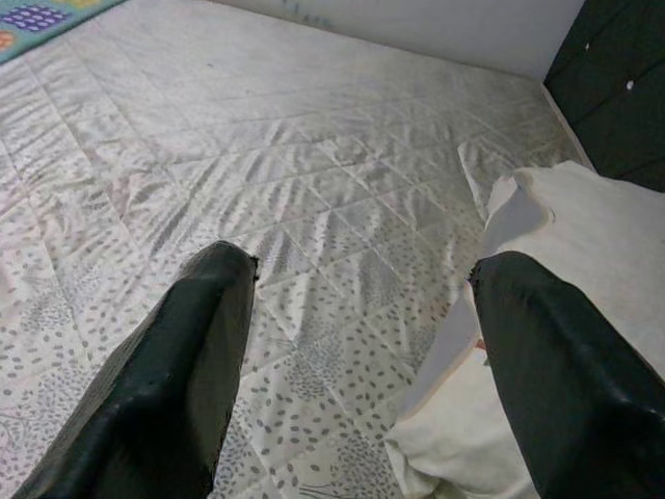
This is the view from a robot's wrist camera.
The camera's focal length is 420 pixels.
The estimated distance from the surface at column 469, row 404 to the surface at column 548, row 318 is 33.3 cm.
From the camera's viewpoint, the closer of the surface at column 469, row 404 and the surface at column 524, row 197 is the surface at column 469, row 404.
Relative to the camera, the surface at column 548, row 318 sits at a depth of 7.2 cm.
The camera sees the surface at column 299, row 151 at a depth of 76.9 cm.
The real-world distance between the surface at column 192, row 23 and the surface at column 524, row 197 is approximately 96.0 cm.
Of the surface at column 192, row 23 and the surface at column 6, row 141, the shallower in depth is the surface at column 6, row 141.
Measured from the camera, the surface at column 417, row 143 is 86.6 cm away.
